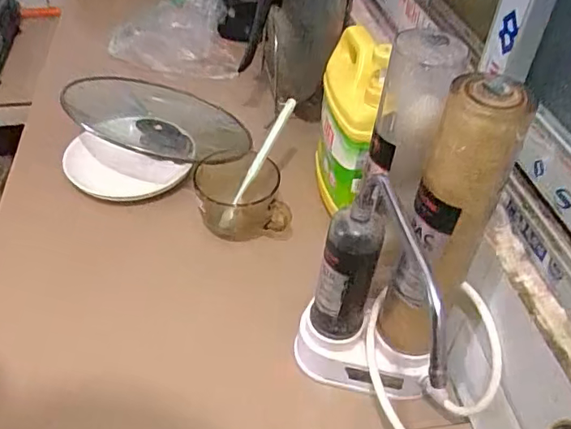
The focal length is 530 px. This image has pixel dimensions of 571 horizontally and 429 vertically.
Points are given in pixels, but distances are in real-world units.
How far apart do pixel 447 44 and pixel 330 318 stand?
0.833ft

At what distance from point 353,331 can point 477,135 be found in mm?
236

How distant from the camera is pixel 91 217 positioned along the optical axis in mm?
1270

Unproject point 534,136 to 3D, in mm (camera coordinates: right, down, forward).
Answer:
(210, -65, 448)

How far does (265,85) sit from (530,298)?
661 mm

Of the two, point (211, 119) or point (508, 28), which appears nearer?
point (508, 28)

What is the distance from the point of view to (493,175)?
35.8 centimetres

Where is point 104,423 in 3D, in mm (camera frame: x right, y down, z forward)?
(-404, 466, 1183)

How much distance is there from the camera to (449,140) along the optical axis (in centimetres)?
35.6

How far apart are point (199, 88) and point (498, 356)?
67.3 cm

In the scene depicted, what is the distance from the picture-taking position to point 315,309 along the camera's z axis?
500 millimetres

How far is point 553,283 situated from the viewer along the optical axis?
40.6cm

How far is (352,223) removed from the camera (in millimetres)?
431

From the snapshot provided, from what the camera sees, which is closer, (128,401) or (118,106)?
(118,106)

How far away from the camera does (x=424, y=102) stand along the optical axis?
41.3 centimetres

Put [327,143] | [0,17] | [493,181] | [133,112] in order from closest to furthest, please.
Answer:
[493,181], [327,143], [133,112], [0,17]

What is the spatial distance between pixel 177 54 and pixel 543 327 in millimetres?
786

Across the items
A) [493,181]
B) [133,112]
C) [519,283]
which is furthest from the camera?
[133,112]

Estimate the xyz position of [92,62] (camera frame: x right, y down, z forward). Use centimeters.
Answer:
(-52.7, -41.4, 145.0)

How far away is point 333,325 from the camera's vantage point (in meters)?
0.494

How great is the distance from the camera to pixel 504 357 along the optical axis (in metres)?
0.445

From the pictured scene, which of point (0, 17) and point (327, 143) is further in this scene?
point (0, 17)

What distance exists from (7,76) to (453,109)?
5.147 ft
